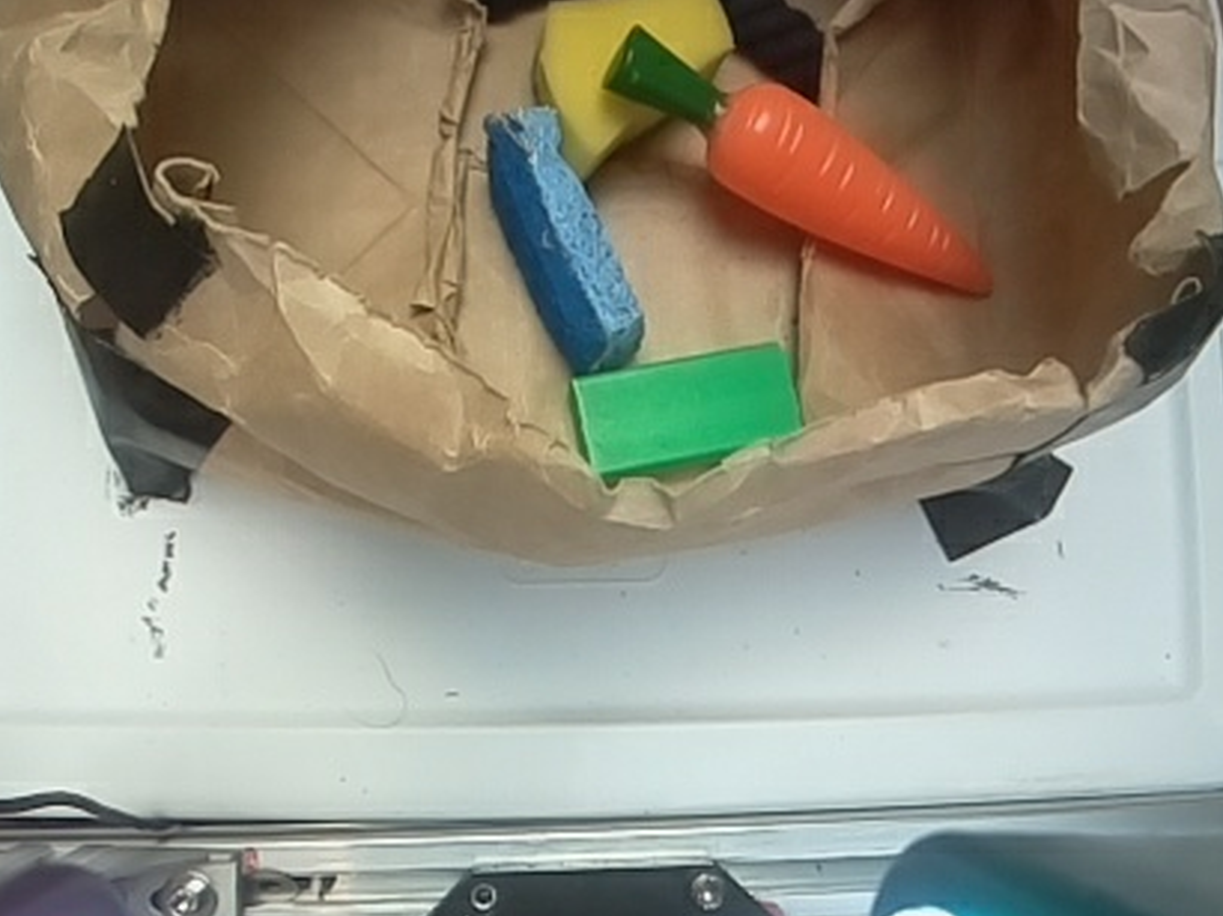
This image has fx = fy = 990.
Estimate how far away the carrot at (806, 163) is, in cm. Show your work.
True size ≈ 2.8 cm
Edges: (775, 217), (833, 120)
Size in pixels = √((833 − 775)² + (217 − 120)²) = 113 px
Distance from the camera = focal length × true size / size in pixels = 990 × 2.8 / 113 = 24.5 cm
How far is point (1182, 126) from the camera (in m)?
0.178
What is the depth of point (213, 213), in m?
0.157
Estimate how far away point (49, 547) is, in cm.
28.3
